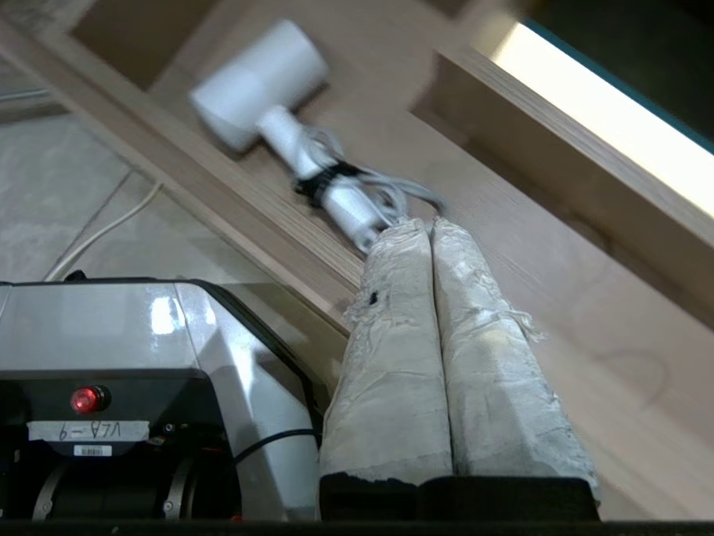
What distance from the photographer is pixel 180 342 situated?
537 millimetres

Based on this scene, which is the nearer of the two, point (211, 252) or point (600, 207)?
point (600, 207)

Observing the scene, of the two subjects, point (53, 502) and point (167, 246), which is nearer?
point (53, 502)

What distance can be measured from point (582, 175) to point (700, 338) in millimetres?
219

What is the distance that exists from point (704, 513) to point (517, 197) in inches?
14.02

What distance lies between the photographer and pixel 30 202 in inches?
34.12

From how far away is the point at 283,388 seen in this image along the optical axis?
1.799 ft

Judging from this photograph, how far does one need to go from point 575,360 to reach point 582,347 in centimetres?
1.5

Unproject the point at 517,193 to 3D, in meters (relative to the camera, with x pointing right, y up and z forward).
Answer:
(0.166, 0.077, 0.513)

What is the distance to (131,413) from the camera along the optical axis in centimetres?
56.0

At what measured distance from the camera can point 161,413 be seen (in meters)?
0.561

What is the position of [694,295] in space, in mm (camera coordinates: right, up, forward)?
(337, -28, 482)

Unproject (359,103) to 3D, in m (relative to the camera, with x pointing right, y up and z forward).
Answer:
(0.003, 0.175, 0.537)

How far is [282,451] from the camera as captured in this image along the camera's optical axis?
52.4 centimetres

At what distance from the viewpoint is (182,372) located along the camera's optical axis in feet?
1.762

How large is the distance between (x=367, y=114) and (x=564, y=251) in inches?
9.84

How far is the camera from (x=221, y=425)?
0.558m

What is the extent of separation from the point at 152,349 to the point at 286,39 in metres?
0.340

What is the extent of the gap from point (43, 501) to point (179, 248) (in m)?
0.392

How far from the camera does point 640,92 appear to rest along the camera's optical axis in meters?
0.537
